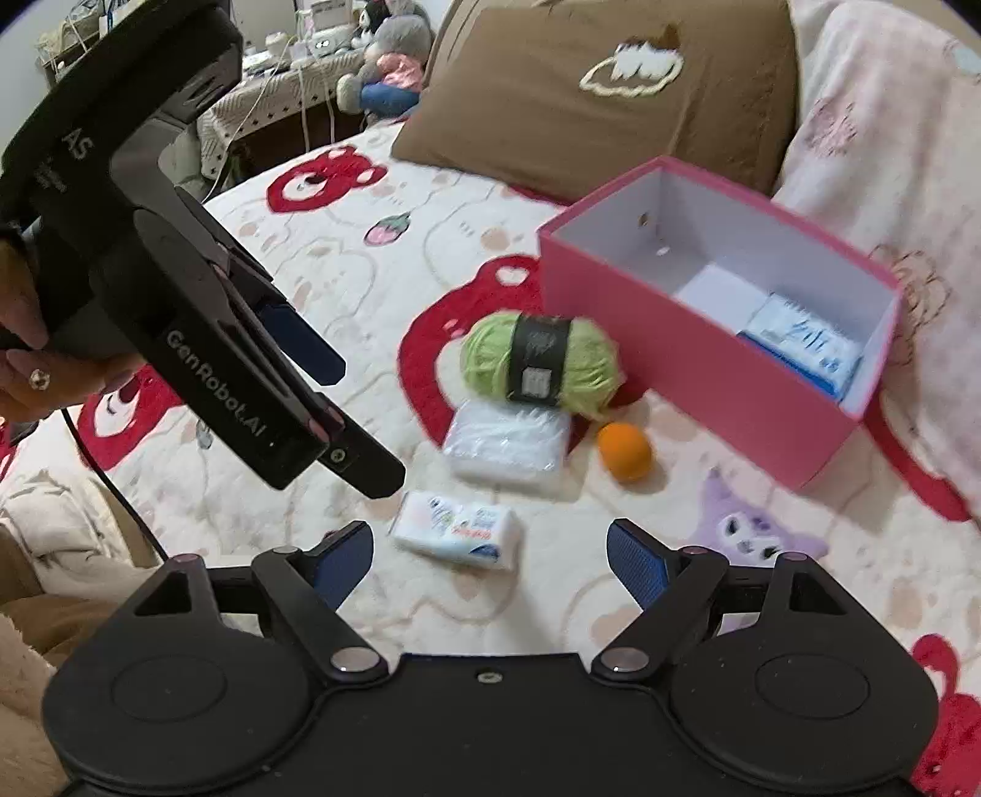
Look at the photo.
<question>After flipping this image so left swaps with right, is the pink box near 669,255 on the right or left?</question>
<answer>left</answer>
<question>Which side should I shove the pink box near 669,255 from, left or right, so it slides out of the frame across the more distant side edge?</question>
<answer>right</answer>
